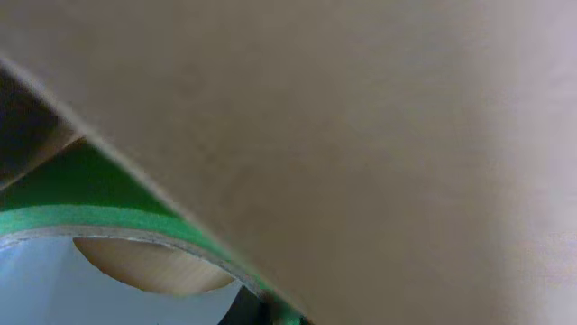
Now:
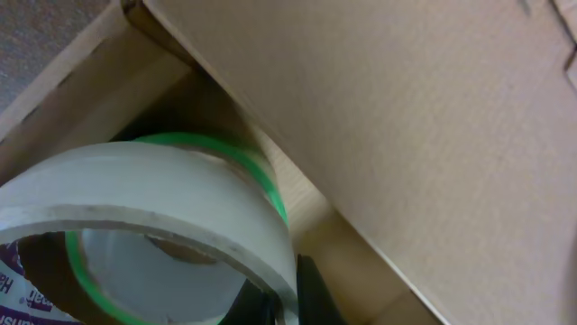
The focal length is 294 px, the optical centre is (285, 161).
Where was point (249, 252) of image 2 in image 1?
moved
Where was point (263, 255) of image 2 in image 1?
moved
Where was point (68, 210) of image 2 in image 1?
moved
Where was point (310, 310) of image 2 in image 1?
on the gripper
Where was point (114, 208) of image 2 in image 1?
moved
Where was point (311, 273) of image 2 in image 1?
on the gripper
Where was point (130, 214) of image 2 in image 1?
moved
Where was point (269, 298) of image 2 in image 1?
on the gripper
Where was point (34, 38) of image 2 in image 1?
out of view
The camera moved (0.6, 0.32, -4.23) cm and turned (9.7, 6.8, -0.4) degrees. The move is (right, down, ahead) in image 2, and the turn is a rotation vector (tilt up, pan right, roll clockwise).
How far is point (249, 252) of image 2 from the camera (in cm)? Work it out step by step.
In image 1: it moved, so can't triangulate
Depth ≈ 6.7 cm
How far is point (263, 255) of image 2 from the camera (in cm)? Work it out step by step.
In image 1: it moved, so can't triangulate
Depth ≈ 7.0 cm
